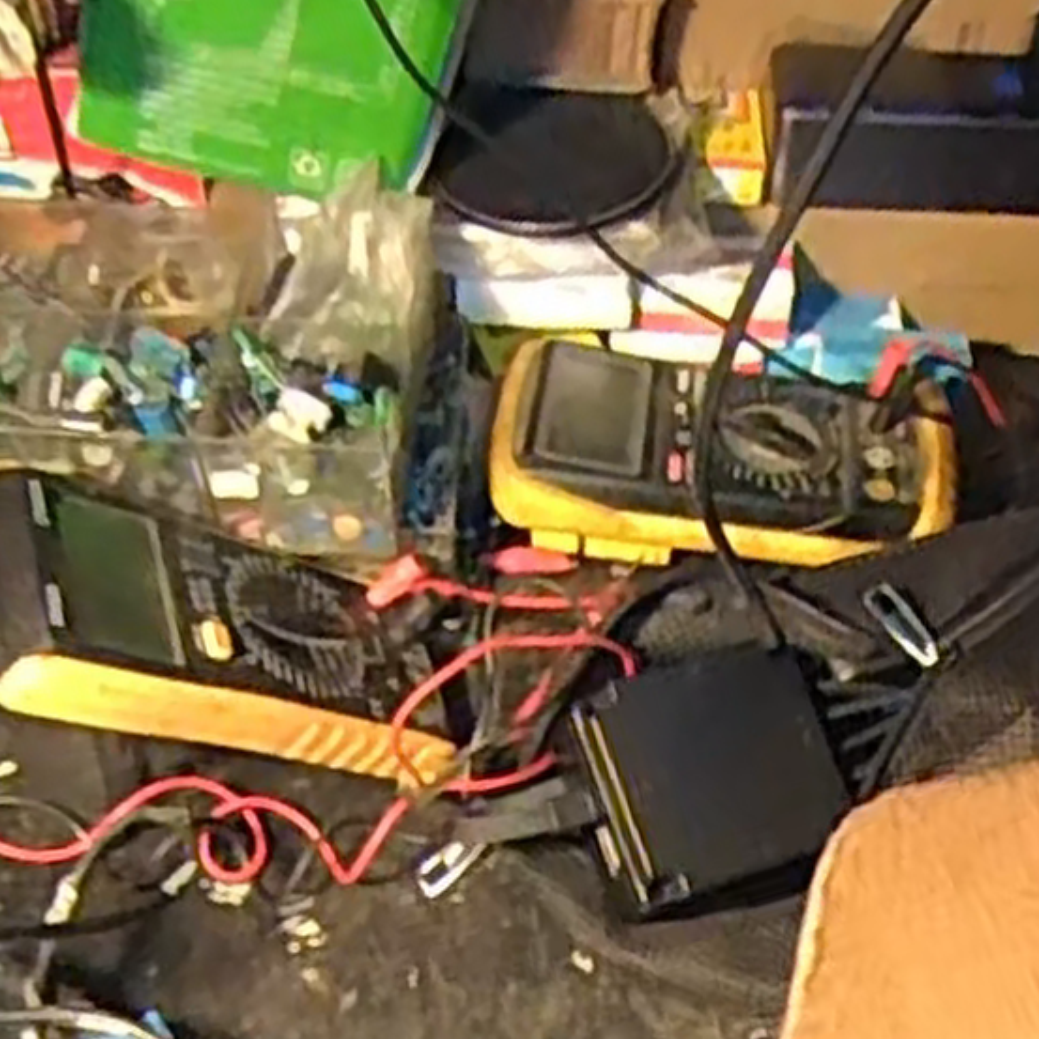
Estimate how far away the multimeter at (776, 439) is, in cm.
61.7
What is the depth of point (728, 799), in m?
0.483
